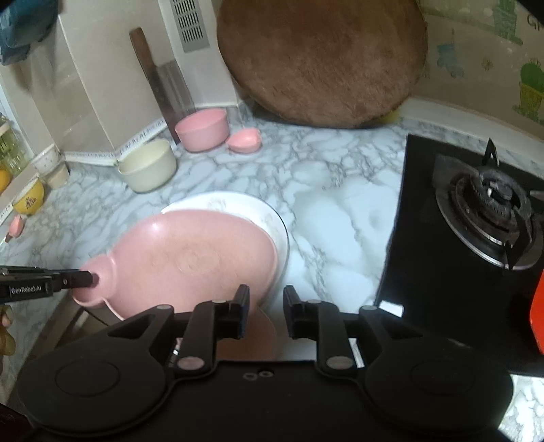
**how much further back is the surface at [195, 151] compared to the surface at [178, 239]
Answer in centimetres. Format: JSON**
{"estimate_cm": 20.2}

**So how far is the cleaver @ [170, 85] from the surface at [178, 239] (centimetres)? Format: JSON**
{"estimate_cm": 40.0}

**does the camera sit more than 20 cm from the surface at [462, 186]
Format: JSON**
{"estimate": true}

